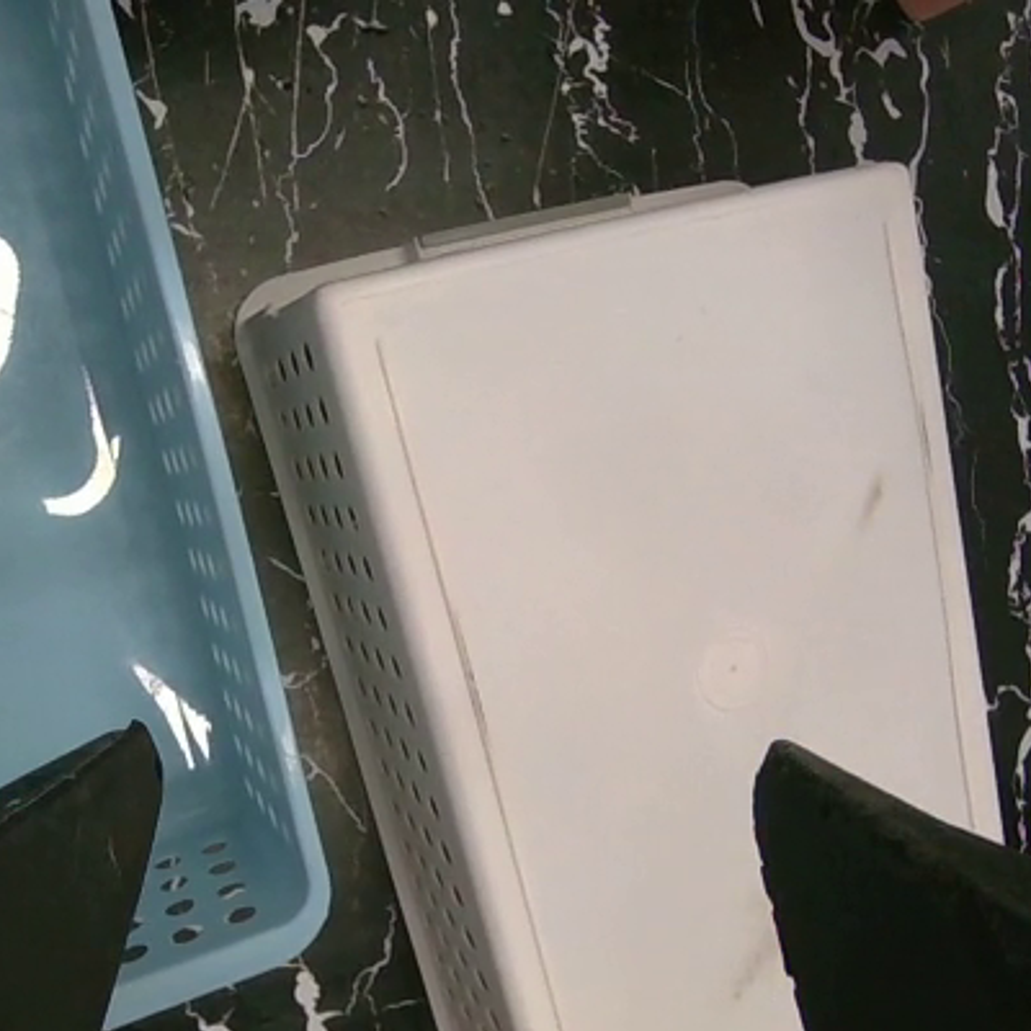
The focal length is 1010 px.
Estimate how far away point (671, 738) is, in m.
0.297
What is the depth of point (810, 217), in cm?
29.1
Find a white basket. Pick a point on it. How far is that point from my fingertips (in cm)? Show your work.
Where the fingertips would meet: pixel (451, 754), depth ≈ 14.9 cm
White basket: pixel (612, 452), depth ≈ 27.8 cm
Ahead = object depth − fingertip depth = 27.8 − 14.9 = 12.9 cm
Right of the fingertips ≈ 4.3 cm
Down from the fingertips ≈ -6.7 cm
Distance = √(ahead² + right² + down²) = √(12.9² + 4.3² + (-6.7)²) = 15.2 cm
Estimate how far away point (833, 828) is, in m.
0.115
